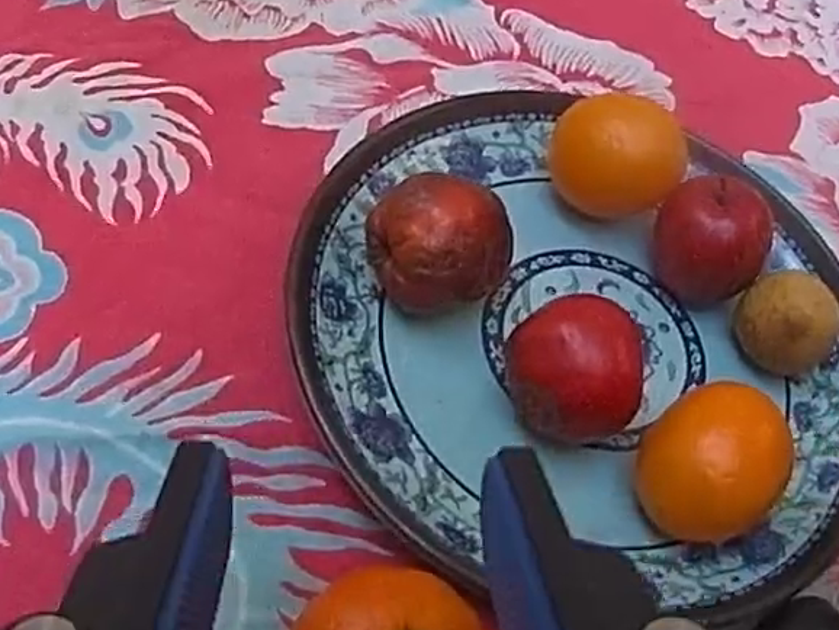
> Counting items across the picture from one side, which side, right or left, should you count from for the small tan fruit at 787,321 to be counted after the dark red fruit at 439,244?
left
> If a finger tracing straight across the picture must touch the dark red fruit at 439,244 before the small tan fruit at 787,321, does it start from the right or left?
left
